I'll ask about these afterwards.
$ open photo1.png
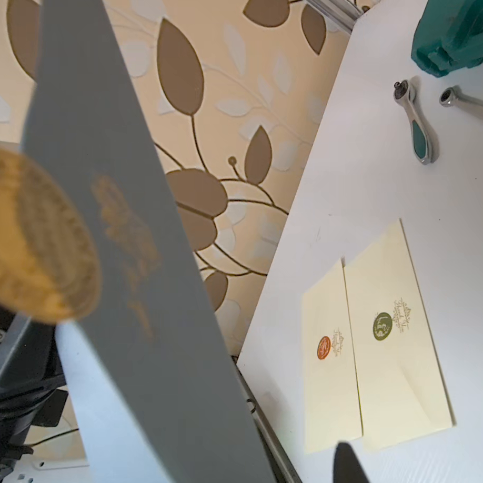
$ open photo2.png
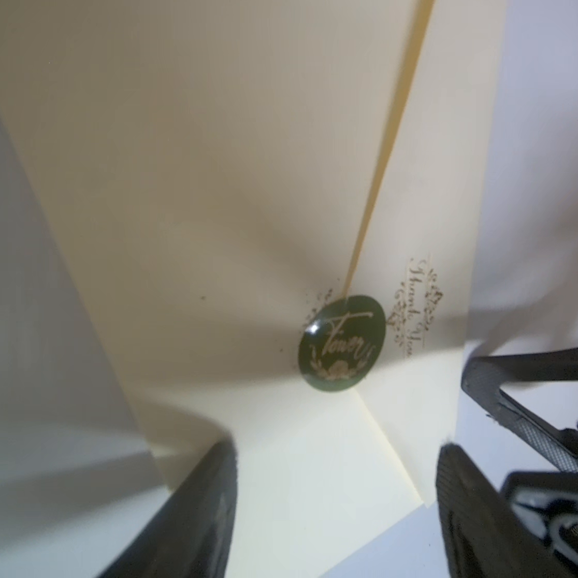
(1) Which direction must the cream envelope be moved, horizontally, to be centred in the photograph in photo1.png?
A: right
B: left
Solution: B
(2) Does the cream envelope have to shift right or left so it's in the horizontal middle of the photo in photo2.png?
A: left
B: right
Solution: B
